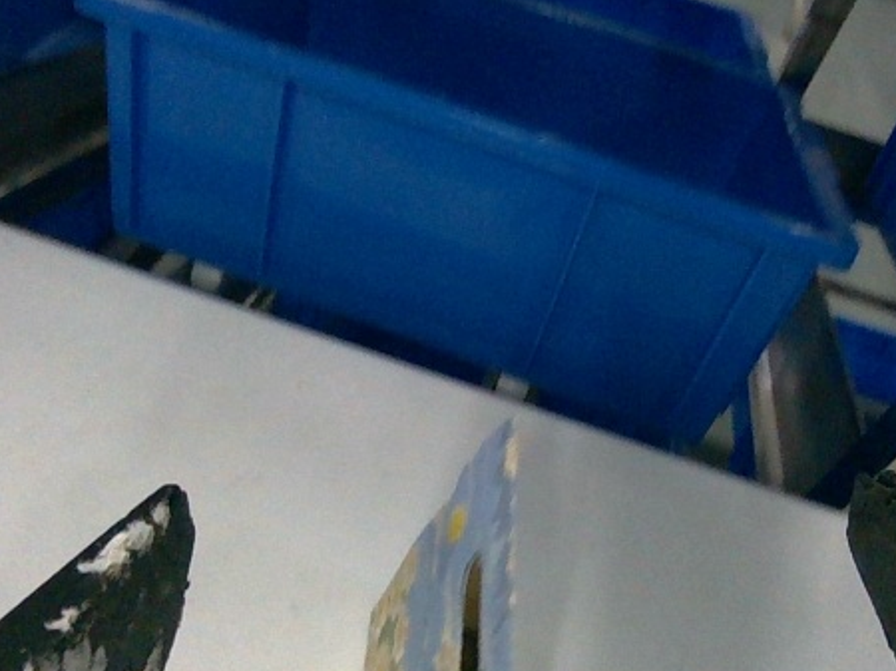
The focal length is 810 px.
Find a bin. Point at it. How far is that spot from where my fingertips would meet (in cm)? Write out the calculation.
Where the fingertips would meet: at (533, 509), depth: about 10.0 cm
Bin: at (586, 210), depth: about 45.2 cm
Ahead = object depth - fingertip depth = 45.2 - 10.0 = 35.2 cm
Right of the fingertips: about 6.0 cm
Down from the fingertips: about -8.9 cm
Distance = sqrt(ahead^2 + right^2 + down^2) = sqrt(35.2^2 + 6.0^2 + (-8.9)^2) = 36.8 cm
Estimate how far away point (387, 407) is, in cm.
43.5
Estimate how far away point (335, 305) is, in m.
0.537
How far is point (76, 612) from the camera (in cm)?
7.4
